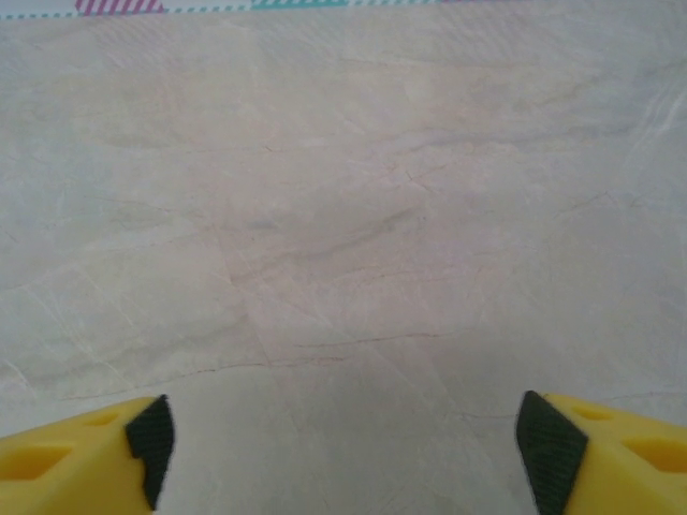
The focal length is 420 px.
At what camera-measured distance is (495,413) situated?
0.504 feet

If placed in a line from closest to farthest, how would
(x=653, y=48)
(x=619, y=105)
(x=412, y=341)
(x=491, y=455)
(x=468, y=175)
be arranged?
(x=491, y=455) < (x=412, y=341) < (x=468, y=175) < (x=619, y=105) < (x=653, y=48)

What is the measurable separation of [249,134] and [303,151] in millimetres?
40

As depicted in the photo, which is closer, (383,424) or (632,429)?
(632,429)

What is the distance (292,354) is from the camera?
17.2cm

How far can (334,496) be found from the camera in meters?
0.140

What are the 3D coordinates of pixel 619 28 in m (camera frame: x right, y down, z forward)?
(0.213, -0.174, 0.316)

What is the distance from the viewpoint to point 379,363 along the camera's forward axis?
168mm

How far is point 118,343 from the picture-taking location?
17.9 centimetres

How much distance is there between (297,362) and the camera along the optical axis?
17.0 centimetres

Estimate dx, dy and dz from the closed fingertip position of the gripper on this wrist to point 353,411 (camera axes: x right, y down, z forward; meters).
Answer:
(0.004, 0.022, 0.064)

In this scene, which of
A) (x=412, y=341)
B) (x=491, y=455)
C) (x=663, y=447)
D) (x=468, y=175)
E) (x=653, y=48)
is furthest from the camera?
(x=653, y=48)

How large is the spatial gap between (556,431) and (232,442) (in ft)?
0.375

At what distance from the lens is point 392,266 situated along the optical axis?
7.69 inches

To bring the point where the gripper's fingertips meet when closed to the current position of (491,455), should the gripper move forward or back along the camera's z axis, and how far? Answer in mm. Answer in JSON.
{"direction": "forward", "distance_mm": 52}

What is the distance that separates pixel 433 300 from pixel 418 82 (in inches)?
6.83

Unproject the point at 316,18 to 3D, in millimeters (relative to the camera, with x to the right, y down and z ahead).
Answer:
(-19, -203, 353)

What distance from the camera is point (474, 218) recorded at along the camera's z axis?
0.690 feet

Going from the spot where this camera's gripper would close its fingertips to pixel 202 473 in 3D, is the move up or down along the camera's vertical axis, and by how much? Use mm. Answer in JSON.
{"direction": "down", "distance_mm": 40}

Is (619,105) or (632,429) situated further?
(619,105)

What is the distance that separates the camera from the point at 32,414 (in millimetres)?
163

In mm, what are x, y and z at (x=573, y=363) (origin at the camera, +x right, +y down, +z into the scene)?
(92, 41, 163)

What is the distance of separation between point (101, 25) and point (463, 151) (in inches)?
13.58

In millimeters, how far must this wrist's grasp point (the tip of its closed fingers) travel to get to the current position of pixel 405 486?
67

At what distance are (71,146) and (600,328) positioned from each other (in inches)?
12.17

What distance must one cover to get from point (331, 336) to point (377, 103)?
6.62 inches

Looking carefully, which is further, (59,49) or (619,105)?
(59,49)
